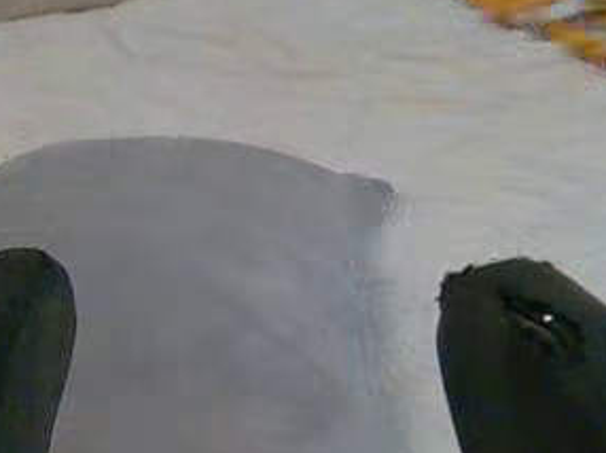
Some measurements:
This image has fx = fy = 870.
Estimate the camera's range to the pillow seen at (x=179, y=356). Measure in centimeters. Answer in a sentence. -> In camera coordinates, the pillow seen at (x=179, y=356) has a depth of 27cm.
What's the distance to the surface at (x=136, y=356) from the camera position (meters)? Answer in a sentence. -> The estimated depth of the surface at (x=136, y=356) from the camera is 0.27m.
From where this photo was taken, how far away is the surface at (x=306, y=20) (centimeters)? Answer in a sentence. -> The camera sees the surface at (x=306, y=20) at a depth of 87cm.
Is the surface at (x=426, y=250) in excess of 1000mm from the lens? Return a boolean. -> false
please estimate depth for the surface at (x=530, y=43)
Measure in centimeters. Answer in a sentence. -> The surface at (x=530, y=43) has a depth from the camera of 79cm.
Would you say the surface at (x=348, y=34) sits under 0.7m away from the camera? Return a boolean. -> false
